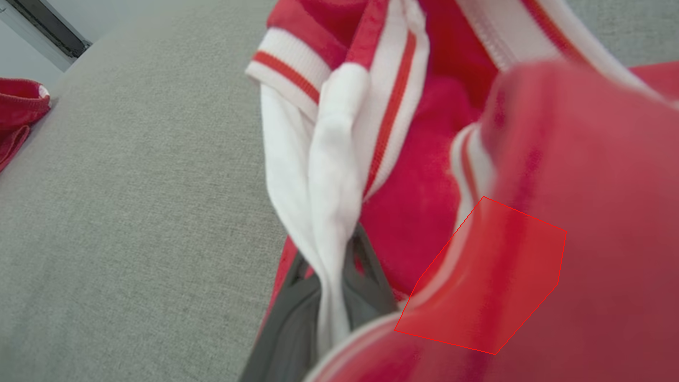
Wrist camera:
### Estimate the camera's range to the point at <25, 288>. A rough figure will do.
25 centimetres

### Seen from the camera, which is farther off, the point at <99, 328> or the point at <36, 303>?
The point at <36, 303>

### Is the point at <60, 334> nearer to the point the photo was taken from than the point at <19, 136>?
Yes

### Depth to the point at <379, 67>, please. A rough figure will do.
11 centimetres

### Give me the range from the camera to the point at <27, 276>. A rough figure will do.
26 centimetres

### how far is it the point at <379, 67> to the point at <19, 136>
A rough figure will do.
50 centimetres

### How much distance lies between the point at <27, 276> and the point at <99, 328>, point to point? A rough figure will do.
12 centimetres

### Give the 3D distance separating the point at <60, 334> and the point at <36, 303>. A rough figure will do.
5 centimetres

